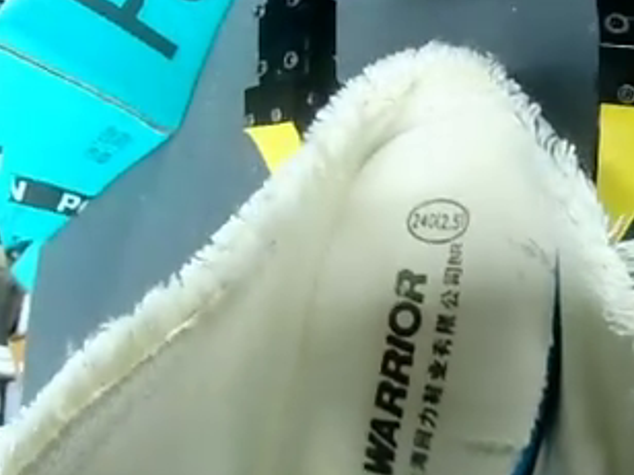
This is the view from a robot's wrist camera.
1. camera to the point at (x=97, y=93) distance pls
That's 23.0 centimetres.
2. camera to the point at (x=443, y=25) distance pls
That's 17.0 centimetres.
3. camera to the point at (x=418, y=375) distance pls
That's 9.9 centimetres.
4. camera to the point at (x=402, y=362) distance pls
That's 10.2 centimetres.
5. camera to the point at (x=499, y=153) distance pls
That's 10.7 centimetres.
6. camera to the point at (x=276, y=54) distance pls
That's 12.6 centimetres.
